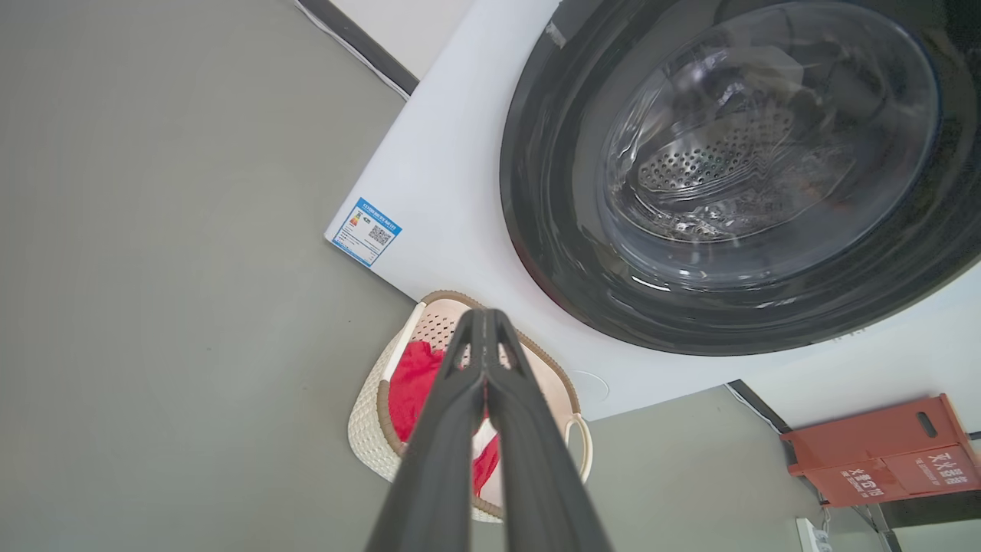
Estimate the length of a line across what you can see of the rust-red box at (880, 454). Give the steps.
True size ~ 27.8 cm
Edge pixels: (872, 411), (890, 501)
Size in pixels = sqrt((890 - 872)**2 + (501 - 411)**2) = 92 px
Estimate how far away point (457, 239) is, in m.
0.509
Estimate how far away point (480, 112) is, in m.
0.389
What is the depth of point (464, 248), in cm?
51.7
